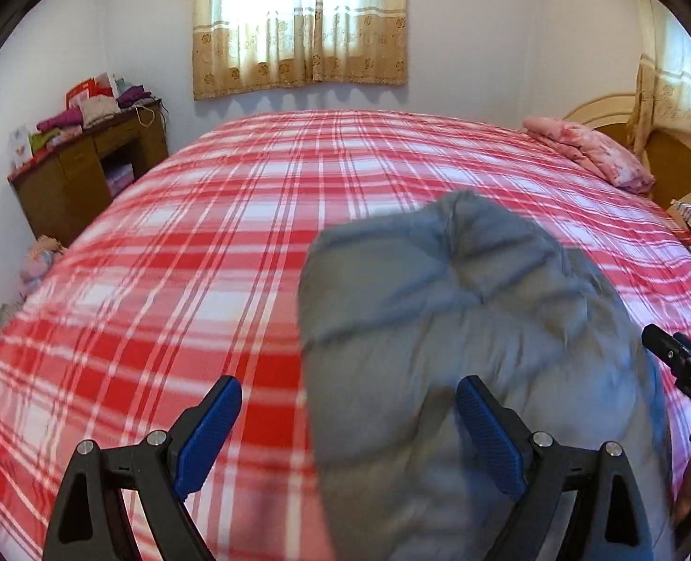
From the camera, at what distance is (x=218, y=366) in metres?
0.181

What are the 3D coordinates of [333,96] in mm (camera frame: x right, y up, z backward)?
(-84, 1272, -1696)

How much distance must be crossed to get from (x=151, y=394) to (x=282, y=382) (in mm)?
99

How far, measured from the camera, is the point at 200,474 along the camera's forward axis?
60 millimetres

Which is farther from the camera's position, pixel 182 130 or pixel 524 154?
pixel 182 130

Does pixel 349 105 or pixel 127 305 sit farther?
pixel 349 105

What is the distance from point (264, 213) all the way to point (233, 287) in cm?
13.8

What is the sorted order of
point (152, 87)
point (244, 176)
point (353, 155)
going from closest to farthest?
1. point (244, 176)
2. point (353, 155)
3. point (152, 87)

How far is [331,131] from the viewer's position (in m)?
0.702

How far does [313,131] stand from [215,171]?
1.120ft

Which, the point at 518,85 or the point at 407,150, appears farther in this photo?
the point at 518,85

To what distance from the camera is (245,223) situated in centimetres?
33.0

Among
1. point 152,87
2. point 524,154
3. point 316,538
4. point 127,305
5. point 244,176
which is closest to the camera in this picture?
point 316,538

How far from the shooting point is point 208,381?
0.563ft

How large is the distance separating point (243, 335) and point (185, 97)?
2.230m

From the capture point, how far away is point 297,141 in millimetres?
634

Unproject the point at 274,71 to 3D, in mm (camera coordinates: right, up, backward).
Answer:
(-467, 1387, -1491)

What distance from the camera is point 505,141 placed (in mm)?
771

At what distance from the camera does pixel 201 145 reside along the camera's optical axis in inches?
27.73

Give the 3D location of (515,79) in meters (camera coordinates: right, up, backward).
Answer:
(1.238, 1.507, -1.456)

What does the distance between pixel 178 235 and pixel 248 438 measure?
271 mm

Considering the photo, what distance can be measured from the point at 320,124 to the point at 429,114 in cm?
135.6

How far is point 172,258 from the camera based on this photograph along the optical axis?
27.7 centimetres
